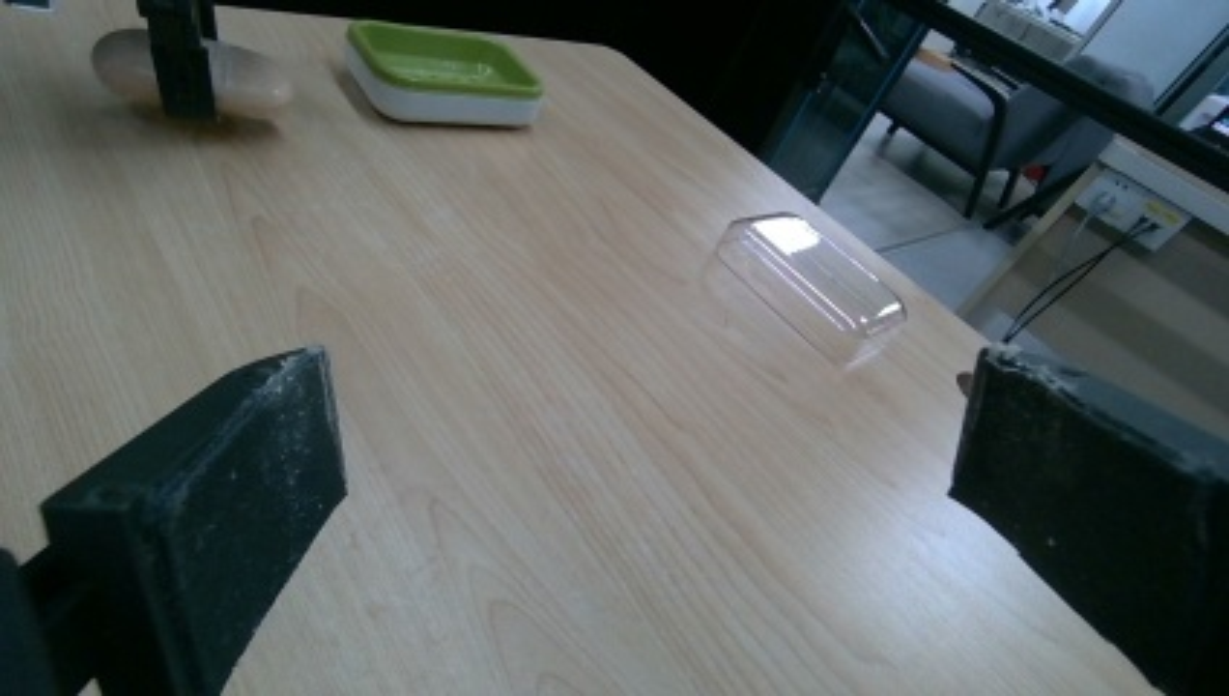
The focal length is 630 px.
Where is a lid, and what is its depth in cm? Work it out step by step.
Pixel: (804, 285)
Edges: (741, 217), (876, 340)
Size in the image = √((876 - 741)² + (340 - 217)²) = 183 px
Physical size ≈ 13.2 cm
Distance = focal length · physical size / size in the image = 630 · 13.2 / 183 = 45.4 cm
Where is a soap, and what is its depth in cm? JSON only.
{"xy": [244, 91], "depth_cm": 34.6}
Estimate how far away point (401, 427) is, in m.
0.260
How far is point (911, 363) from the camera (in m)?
0.444
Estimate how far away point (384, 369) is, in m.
0.279
